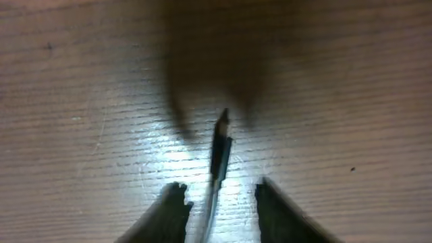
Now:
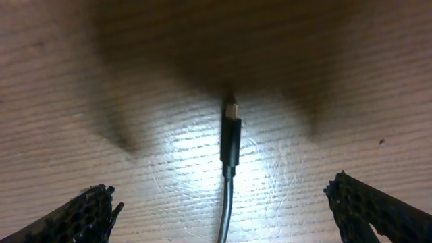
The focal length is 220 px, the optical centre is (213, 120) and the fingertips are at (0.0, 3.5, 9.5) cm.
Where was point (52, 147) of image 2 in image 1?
[44, 147]
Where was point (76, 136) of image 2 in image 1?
[70, 138]
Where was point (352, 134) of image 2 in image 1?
[328, 160]
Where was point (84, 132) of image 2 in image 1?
[79, 135]
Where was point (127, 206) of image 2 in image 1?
[111, 211]
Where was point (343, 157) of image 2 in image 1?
[318, 180]
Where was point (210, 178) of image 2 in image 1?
[196, 189]
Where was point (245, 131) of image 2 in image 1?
[234, 149]
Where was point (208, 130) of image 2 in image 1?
[200, 145]
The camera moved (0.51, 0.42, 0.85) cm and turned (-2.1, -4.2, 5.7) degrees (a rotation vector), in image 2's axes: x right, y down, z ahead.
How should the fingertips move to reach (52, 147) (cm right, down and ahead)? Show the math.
Same point in image 1: (44, 147)
Lens distortion: small
With the camera's turn undone = (44, 147) rotated by (2.1, 4.2, -5.7) degrees = (72, 153)
Shift in x = 72 - 52 = 20 px
Pixels from centre = 72 - 213 = -141 px
Depth = (focal length × move right - pixels from centre × move ahead) / shift = (220 × 0.51 - (-141) × 0.85) / 20 = (112.2 - (-119.85)) / 20 = 232.05 / 20 = 11.6 cm
Right of the camera = (x - centre x) × depth / focal length = (52 - 213) × 11.6 / 220 = -8.5 cm
Down from the camera = (y - centre y) × depth / focal length = (147 - 120) × 11.6 / 220 = 1.4 cm
From the fingertips = (right, down, depth) - fingertips = (-8.5, 1.4, 11.6) - (0.0, 3.5, 9.5) = (-8.5, -2.1, 2.1) cm
Between the fingers? no
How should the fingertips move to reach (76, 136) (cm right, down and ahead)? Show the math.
Same point in image 1: (70, 138)
Lens distortion: small
With the camera's turn undone = (70, 138) rotated by (2.1, 4.2, -5.7) degrees = (94, 142)
Shift in x = 94 - 76 = 18 px
Pixels from centre = 94 - 213 = -119 px
Depth = (focal length × move right - pixels from centre × move ahead) / shift = (220 × 0.51 - (-119) × 0.85) / 18 = (112.2 - (-101.15)) / 18 = 213.35 / 18 = 11.9 cm
Right of the camera ≈ -7.6 cm
Down from the camera ≈ 0.9 cm
From the fingertips = (right, down, depth) - fingertips = (-7.6, 0.9, 11.9) - (0.0, 3.5, 9.5) = (-7.6, -2.6, 2.4) cm
Between the fingers? no
